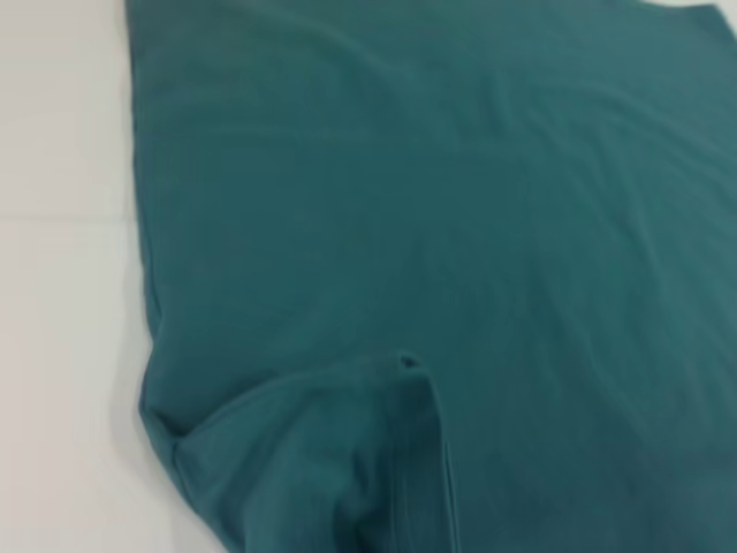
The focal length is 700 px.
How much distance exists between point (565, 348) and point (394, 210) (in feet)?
0.345

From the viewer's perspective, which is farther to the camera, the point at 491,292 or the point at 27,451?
the point at 491,292

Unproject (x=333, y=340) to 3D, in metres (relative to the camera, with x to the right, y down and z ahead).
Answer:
(-0.011, 0.024, 0.284)

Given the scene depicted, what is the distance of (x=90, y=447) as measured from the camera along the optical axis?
23.0 centimetres

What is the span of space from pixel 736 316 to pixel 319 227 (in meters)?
0.224

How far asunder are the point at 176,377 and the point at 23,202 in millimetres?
105

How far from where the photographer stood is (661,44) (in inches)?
22.60

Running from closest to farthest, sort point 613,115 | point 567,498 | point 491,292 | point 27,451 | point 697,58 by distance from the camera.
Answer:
point 27,451 < point 567,498 < point 491,292 < point 613,115 < point 697,58

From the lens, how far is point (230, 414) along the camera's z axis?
242 mm

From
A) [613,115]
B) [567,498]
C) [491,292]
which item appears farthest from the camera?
[613,115]

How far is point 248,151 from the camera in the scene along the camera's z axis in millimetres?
346

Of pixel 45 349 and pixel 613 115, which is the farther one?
pixel 613 115

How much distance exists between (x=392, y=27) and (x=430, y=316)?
24.6 centimetres

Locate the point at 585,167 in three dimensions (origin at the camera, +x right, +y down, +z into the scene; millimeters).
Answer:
(135, -68, 424)

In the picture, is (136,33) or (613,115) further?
(613,115)

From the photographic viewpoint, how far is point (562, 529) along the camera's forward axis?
0.844ft

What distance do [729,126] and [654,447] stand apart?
0.318 meters

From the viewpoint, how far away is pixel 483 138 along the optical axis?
1.359 feet

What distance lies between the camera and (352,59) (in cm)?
42.9

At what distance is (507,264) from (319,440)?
148 mm

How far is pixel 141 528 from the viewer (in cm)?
21.8

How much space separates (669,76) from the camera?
54.0 centimetres

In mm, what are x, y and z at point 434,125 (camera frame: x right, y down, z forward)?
(43, -91, 410)
